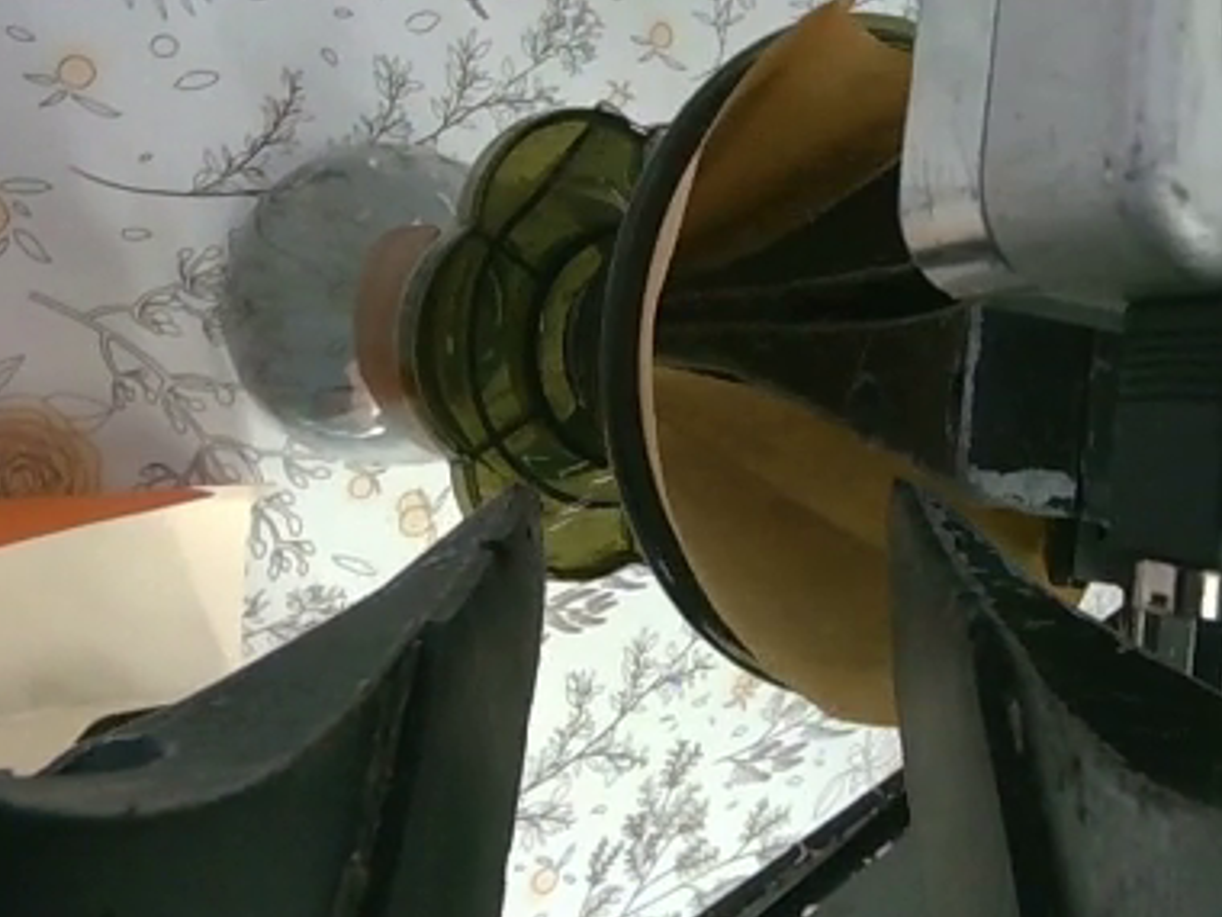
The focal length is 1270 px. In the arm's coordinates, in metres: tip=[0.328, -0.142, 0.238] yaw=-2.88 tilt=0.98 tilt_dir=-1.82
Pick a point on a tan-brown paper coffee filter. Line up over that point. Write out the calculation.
Tan-brown paper coffee filter: at (776, 497)
Where the gripper would land: (610, 488)
Error right in the picture ~ 0.035 m
Error up in the picture ~ -0.006 m
Picture right, in the arm's axes = (cos(yaw), sin(yaw)) = (cos(-2.88), sin(-2.88)) = (-0.966, -0.259)
Picture up, in the arm's axes = (-sin(yaw), cos(yaw)) = (0.259, -0.966)
Move = error right * picture right + error up * picture up = 0.035 * (-0.966, -0.259) + (-0.006) * (0.259, -0.966) = (-0.035, -0.003) m
New position = tip + move = (0.328, -0.142) + (-0.035, -0.003) = (0.293, -0.145) m
Length of the move = sqrt((-0.035)**2 + (-0.003)**2) = 0.035 m
Lined up before moving (within 0.02 m)? 0.035 >= 0.02, so no
